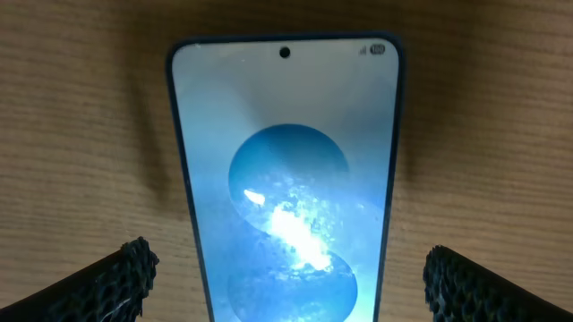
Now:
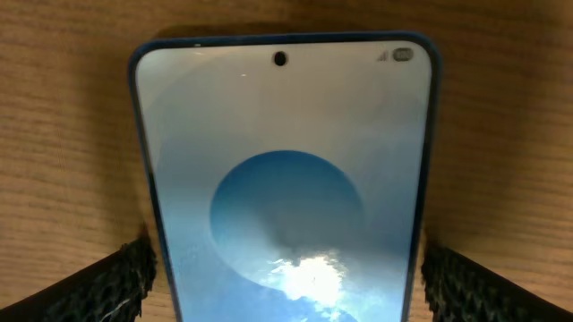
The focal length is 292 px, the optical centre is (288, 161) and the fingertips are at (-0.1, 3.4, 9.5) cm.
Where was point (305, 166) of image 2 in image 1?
[304, 136]
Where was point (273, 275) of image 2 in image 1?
[278, 224]
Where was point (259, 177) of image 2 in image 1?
[267, 145]
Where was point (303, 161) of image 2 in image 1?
[302, 132]
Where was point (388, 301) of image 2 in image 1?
[368, 243]
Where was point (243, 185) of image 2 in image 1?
[255, 152]
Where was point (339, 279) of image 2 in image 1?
[330, 227]
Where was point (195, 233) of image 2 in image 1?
[217, 192]
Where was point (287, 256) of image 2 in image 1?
[289, 208]
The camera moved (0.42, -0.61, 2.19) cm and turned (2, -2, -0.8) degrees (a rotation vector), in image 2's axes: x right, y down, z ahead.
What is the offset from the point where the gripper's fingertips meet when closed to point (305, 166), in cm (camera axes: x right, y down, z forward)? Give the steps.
Match in image 1: (304, 136)
Lens distortion: small
Without the rotation = (304, 136) rotated by (-2, 2, 0.8) degrees = (314, 146)
Parallax in y = 146 - 166 = -20 px
Pixels from centre = 146 - 161 = -15 px
Depth = (focal length · move down - pixels from centre · move ahead) / parallax = (292 · (-0.61) - (-15) · 2.19) / (-20) = (-178.12 - (-32.85)) / (-20) = -145.27 / (-20) = 7.3 cm
Right of the camera = (x - centre x) · depth / focal length = (305 - 288) · 7.3 / 292 = 0.4 cm
Down from the camera = (y - centre y) · depth / focal length = (166 - 161) · 7.3 / 292 = 0.1 cm
Offset = (right, down, depth) - fingertips = (0.4, 0.1, 7.3) - (-0.1, 3.4, 9.5) = (0.5, -3.3, -2.2) cm
Between the fingers? no
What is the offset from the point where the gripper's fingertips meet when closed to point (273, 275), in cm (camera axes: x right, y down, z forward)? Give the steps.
Match in image 1: (278, 224)
Lens distortion: small
Without the rotation = (278, 224) rotated by (-2, 2, 0.8) degrees = (287, 235)
Parallax in y = 235 - 275 = -40 px
Pixels from centre = 235 - 161 = 74 px
Depth = (focal length · move down - pixels from centre · move ahead) / parallax = (292 · (-0.61) - 74 · 2.19) / (-40) = (-178.12 - 162.06) / (-40) = -340.18 / (-40) = 8.5 cm
Right of the camera = (x - centre x) · depth / focal length = (273 - 288) · 8.5 / 292 = -0.4 cm
Down from the camera = (y - centre y) · depth / focal length = (275 - 161) · 8.5 / 292 = 3.3 cm
Offset = (right, down, depth) - fingertips = (-0.4, 3.3, 8.5) - (-0.1, 3.4, 9.5) = (-0.3, -0.1, -1.0) cm
Between the fingers? yes
